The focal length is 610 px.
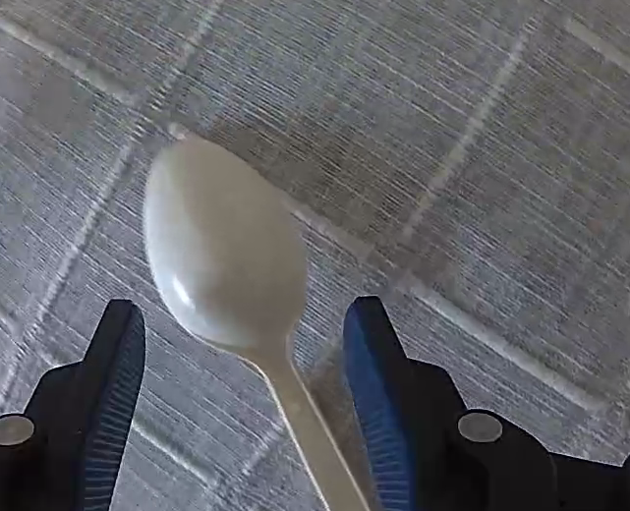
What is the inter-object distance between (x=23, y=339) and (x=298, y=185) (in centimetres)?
9.1

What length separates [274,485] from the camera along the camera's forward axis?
0.15m

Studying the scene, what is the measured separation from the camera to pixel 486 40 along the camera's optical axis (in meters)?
0.13

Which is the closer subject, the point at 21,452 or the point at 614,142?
the point at 21,452

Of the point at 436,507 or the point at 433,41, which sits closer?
the point at 436,507

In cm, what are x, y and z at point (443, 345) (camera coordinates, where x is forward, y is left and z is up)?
(14.0, -3.0, -2.2)

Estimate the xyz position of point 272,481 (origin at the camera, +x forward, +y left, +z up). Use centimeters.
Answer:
(15.0, 1.0, -5.9)

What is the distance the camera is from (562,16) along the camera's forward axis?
0.12m

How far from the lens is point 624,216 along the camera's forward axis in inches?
5.08

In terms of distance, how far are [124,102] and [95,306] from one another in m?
0.05

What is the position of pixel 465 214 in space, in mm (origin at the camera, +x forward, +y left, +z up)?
(136, -34, 9)

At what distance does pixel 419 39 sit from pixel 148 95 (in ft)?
0.22

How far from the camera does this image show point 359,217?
140mm

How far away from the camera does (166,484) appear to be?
0.15 m

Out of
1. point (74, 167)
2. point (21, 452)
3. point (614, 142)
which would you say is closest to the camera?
point (21, 452)

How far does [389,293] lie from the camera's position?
140 mm

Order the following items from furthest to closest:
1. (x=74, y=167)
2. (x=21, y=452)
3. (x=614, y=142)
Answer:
(x=74, y=167)
(x=614, y=142)
(x=21, y=452)

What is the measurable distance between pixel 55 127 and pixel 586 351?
147 mm

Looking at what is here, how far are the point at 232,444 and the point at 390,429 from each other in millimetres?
73

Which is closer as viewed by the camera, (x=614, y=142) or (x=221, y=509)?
(x=614, y=142)

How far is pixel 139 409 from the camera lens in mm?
154

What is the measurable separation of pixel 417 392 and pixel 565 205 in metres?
0.06

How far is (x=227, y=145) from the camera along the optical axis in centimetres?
14.2
